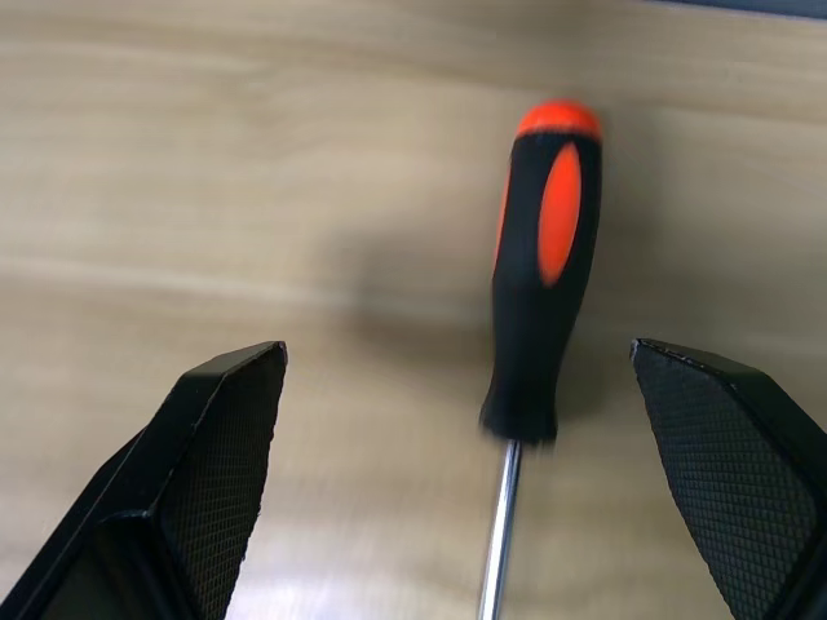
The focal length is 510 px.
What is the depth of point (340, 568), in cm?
12.6
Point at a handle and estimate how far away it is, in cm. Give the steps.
Location: (542, 297)
Edge pixels: (514, 440), (567, 102)
Apparent size = sqrt((567 - 514)^2 + (440 - 102)^2) = 342 px
Actual size ≈ 8.8 cm
Distance = focal length * actual size / apparent size = 510 * 8.8 / 342 = 13.1 cm
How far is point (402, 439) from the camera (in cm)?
13.1
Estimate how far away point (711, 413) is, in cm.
7.6
